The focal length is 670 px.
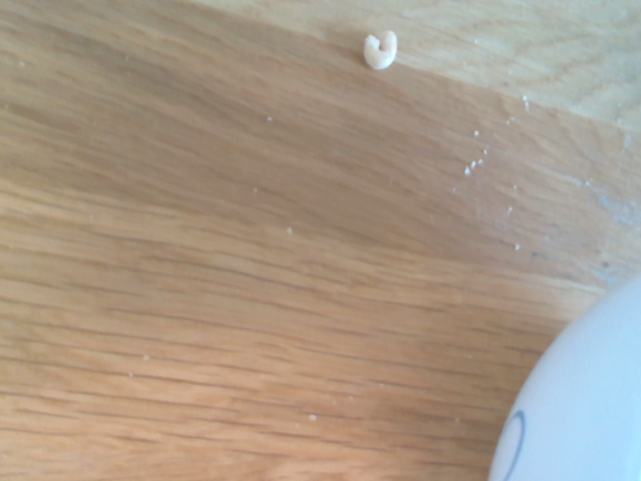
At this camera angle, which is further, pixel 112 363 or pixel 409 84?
pixel 409 84

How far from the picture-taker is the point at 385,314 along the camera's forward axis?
15.8 centimetres

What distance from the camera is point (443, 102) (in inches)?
6.86

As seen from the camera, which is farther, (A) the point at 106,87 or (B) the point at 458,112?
(B) the point at 458,112

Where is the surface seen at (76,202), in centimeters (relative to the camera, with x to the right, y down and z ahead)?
(-4.9, -0.8, 13.7)

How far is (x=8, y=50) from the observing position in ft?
0.448

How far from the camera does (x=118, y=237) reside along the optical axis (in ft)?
0.455

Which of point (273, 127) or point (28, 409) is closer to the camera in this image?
point (28, 409)

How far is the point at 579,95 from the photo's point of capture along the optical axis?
19.3 centimetres

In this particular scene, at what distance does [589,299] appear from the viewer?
0.181 meters

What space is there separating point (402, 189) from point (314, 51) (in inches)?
1.56

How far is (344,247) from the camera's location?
157 millimetres

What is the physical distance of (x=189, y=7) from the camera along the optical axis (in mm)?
151

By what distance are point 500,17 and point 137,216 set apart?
0.115 metres

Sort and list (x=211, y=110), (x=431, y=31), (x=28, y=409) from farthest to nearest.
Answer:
(x=431, y=31) > (x=211, y=110) > (x=28, y=409)

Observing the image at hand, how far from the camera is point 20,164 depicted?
0.440 ft

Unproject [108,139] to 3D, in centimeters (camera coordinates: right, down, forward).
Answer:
(-4.4, -2.1, 14.1)

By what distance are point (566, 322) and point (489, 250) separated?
2.9cm

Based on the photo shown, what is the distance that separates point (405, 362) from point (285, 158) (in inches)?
2.17

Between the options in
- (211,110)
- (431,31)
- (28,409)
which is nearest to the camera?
(28,409)

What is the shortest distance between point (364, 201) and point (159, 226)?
48mm

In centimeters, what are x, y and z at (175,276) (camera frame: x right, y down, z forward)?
(-3.1, 0.8, 14.2)
